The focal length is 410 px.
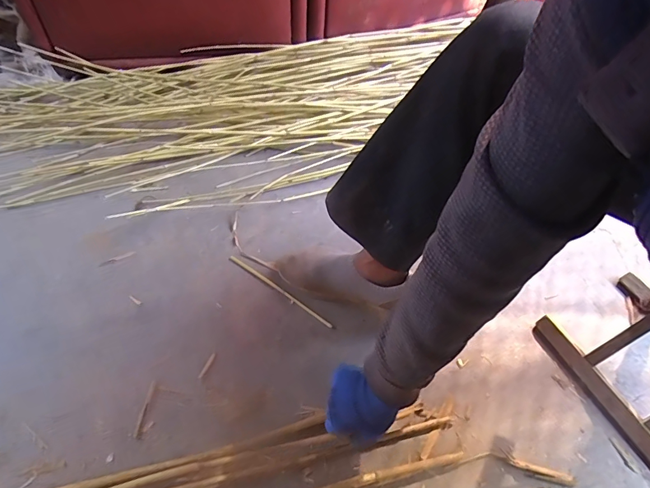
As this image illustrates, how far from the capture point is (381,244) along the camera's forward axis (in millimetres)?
644

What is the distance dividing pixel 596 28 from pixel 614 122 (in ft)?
0.228

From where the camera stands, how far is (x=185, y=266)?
2.592 feet

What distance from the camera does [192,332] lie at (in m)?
0.702

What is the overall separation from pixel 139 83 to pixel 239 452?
2.901 ft

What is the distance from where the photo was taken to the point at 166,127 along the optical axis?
958mm

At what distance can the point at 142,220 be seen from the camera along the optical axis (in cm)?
84.2

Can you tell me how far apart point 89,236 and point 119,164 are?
17.3 centimetres

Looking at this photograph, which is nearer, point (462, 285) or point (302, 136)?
point (462, 285)

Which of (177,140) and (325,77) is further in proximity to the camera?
(325,77)

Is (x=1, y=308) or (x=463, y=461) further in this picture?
(x=1, y=308)

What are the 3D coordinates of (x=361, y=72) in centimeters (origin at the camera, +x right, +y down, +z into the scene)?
(9.6, -45.7, 109.5)

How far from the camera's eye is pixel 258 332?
710 millimetres

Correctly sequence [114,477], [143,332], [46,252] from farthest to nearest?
[46,252] → [143,332] → [114,477]

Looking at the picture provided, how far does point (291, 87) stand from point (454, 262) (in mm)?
845

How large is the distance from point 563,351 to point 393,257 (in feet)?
1.125

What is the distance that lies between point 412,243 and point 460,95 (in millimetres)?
246

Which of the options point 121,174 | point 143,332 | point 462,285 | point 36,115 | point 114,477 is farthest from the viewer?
point 36,115

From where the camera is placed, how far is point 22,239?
2.626ft

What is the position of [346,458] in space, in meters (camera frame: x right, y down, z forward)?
(0.031, 0.309, 0.593)

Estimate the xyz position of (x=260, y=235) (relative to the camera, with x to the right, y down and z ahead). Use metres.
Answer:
(-0.131, -0.017, 0.840)

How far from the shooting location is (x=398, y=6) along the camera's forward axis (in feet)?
3.876

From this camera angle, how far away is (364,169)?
0.570 meters
